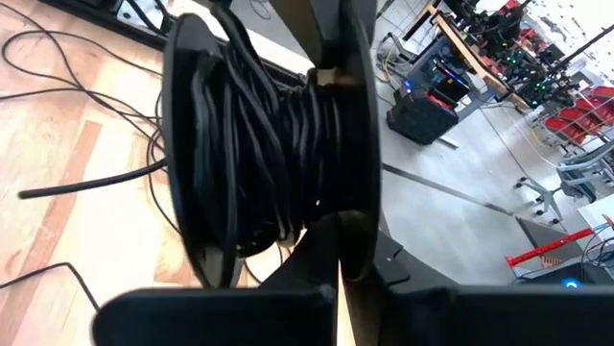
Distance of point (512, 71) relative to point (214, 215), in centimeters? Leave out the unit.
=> 354.5
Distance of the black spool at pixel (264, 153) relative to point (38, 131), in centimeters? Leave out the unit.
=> 30.6
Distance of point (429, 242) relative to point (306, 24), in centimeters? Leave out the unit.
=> 211.8
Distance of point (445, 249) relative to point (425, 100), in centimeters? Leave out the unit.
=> 119.1
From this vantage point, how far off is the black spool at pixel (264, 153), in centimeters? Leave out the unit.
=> 8.4
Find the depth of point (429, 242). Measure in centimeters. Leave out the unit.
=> 197.3
